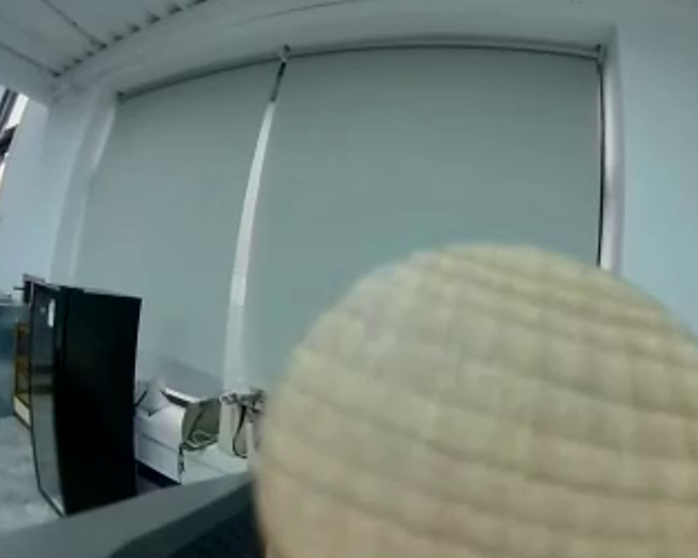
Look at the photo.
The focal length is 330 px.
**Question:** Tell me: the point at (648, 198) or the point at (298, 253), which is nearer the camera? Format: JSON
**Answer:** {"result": "point at (648, 198)"}

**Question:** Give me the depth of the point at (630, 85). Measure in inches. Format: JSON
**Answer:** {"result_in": 37.8}

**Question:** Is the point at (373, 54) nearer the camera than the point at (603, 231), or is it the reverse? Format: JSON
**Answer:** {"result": "point at (603, 231)"}

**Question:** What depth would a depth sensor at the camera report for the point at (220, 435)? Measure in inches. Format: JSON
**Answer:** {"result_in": 57.5}

